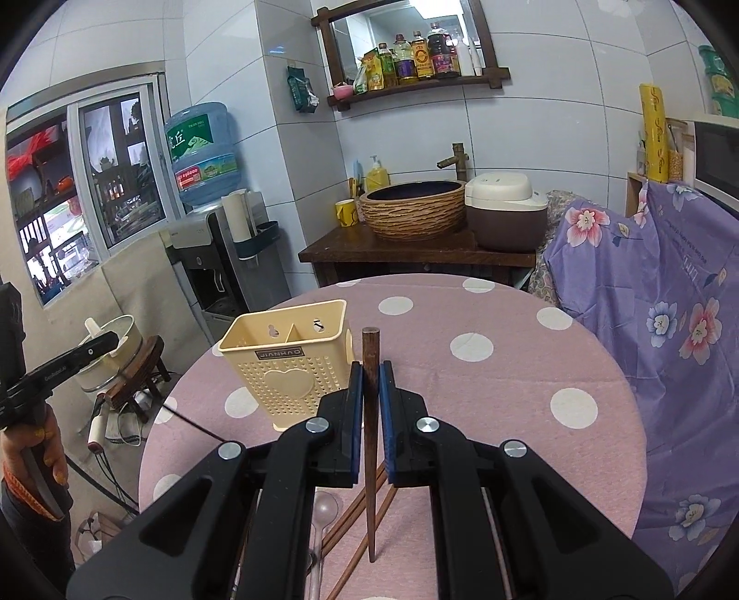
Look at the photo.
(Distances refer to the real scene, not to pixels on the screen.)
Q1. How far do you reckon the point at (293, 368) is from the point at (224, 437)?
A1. about 20.2 cm

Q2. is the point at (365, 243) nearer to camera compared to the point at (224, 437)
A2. nope

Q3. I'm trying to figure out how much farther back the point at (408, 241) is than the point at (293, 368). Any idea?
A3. about 59.3 cm

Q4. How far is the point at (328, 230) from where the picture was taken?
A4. about 117.3 cm

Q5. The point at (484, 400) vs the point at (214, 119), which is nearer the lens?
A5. the point at (484, 400)

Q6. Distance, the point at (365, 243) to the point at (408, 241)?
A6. about 16.3 cm

